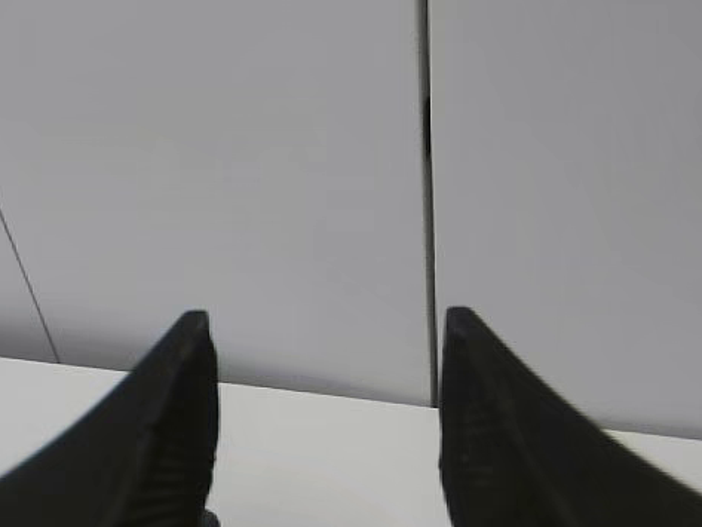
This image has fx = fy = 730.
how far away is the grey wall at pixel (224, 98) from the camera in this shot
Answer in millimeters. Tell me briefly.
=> From the lens, the grey wall at pixel (224, 98) is about 474 millimetres away.
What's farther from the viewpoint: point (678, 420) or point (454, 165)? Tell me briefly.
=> As for point (678, 420) and point (454, 165), the farther away is point (678, 420).
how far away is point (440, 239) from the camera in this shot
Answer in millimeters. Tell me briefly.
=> From the lens, point (440, 239) is about 509 millimetres away.
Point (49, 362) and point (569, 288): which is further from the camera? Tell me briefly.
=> In this photo, of point (49, 362) and point (569, 288), the more distant one is point (49, 362).
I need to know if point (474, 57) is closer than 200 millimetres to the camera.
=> No.
